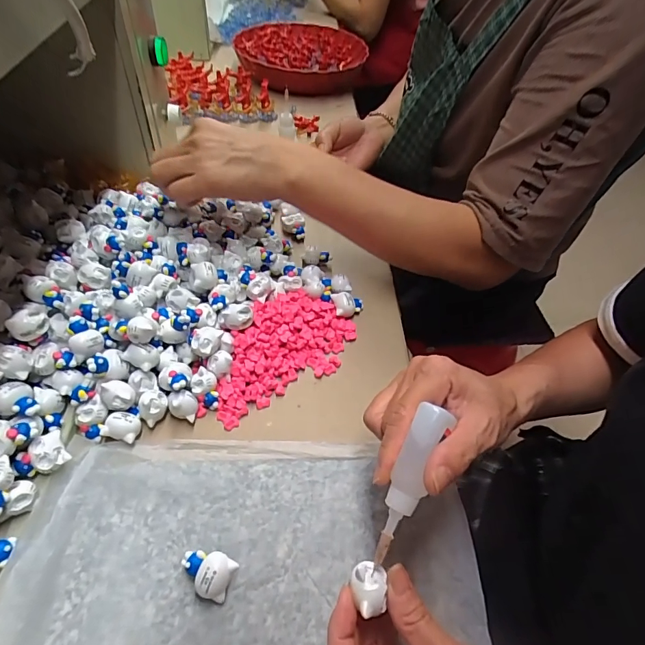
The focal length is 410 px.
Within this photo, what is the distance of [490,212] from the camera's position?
372mm

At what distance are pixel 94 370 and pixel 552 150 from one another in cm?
40.8

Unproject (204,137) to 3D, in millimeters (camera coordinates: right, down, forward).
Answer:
(-105, -164, 367)

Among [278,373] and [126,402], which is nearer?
[126,402]

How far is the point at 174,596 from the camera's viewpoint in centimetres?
26.8

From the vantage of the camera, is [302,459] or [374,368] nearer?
[302,459]

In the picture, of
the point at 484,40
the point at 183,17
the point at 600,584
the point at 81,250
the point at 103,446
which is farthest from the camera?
the point at 183,17

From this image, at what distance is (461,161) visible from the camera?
468 mm

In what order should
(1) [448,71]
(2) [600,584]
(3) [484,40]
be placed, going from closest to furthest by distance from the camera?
(2) [600,584], (3) [484,40], (1) [448,71]

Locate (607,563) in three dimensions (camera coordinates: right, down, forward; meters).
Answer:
(0.180, 0.153, 0.261)

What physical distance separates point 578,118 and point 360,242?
7.92 inches

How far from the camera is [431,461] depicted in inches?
8.72

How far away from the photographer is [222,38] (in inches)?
33.28

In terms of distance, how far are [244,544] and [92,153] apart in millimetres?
451

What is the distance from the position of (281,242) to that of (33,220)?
0.238 m

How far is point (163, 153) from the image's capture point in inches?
14.73

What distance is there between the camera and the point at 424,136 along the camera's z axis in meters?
0.494

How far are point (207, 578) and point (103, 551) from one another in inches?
3.18

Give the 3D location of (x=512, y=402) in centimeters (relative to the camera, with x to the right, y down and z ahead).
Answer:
(12.7, 5.3, 27.5)

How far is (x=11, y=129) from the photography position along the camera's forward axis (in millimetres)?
450

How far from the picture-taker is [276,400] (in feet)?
1.182

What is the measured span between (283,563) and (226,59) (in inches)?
32.85

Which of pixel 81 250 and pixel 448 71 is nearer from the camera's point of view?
pixel 81 250
